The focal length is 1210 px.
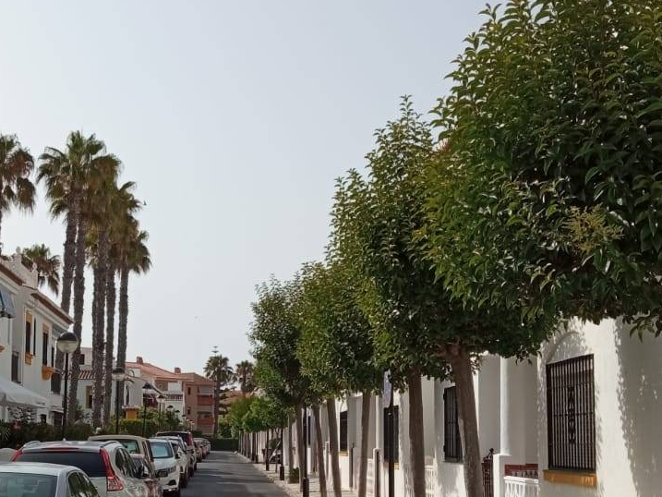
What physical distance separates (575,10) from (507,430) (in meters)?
11.8

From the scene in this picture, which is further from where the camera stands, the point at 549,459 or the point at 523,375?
the point at 523,375

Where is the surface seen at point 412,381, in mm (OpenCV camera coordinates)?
(1065, 1777, 16206)

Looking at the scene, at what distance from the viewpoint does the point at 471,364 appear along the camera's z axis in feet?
46.8

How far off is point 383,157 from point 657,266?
660cm

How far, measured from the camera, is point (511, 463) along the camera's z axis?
18087mm

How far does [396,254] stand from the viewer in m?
12.4

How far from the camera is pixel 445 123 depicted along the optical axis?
8.18 metres

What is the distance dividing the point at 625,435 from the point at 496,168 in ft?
19.4

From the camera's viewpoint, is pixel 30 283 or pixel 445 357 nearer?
pixel 445 357

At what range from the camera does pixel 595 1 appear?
7057 millimetres

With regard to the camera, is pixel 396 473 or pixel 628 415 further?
pixel 396 473

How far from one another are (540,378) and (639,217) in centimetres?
916

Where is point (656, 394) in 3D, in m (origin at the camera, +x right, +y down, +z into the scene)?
(3.00, 1.37, 11.61)

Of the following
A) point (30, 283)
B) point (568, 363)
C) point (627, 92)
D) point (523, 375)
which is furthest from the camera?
point (30, 283)

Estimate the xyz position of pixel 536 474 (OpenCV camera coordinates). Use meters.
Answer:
(2.74, 3.04, 16.50)

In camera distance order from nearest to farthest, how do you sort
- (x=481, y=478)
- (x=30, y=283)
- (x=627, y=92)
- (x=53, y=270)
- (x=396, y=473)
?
(x=627, y=92) → (x=481, y=478) → (x=396, y=473) → (x=30, y=283) → (x=53, y=270)

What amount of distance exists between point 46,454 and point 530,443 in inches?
283

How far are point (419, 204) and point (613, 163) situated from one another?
5.90 meters

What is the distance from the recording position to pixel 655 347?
460 inches

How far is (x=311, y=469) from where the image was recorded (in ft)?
164

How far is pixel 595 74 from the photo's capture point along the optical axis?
6958mm

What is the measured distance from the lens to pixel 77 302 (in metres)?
43.5
